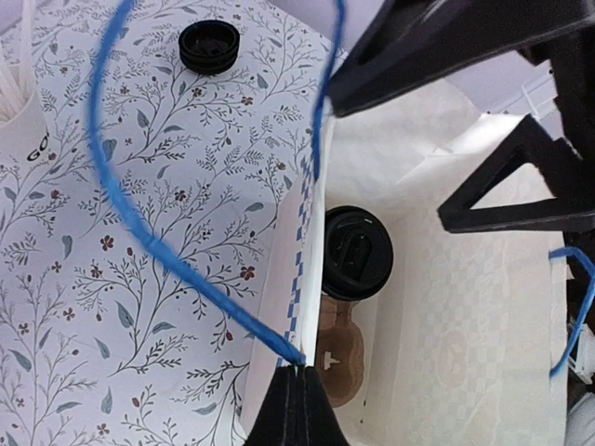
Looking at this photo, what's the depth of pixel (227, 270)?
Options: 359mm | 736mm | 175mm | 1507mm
359mm
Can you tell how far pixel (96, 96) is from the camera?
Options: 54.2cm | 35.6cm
35.6cm
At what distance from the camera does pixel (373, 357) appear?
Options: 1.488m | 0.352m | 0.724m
0.352m
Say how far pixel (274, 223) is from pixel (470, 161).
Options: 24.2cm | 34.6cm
24.2cm
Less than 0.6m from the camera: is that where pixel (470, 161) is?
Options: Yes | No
Yes
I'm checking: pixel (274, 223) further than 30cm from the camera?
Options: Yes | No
Yes
